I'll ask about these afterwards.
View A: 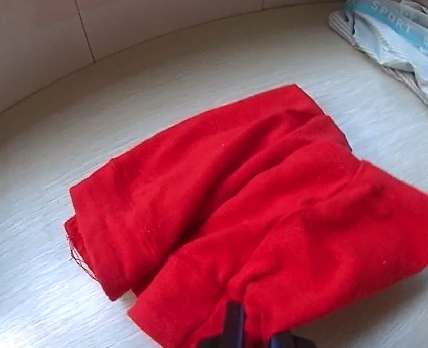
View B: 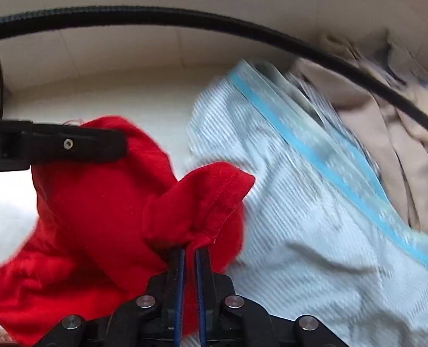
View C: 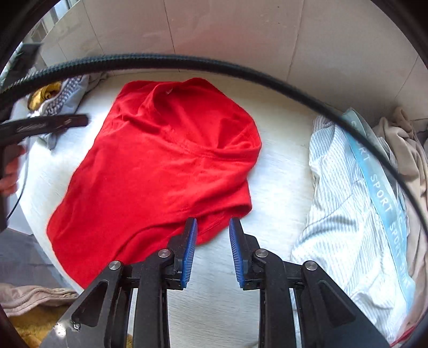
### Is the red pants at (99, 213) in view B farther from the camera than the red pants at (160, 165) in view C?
No.

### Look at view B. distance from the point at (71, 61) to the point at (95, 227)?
36.9 centimetres.

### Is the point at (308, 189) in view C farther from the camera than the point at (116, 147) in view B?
Yes.

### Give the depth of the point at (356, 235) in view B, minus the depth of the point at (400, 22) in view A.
-9.0 centimetres.

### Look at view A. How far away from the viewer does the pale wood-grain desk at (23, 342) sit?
14.9 centimetres.

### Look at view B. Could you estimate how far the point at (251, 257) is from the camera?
19.0 centimetres.

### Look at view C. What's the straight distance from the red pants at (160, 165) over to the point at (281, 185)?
12.0 centimetres.

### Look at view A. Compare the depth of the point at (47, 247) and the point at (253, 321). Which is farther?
The point at (47, 247).

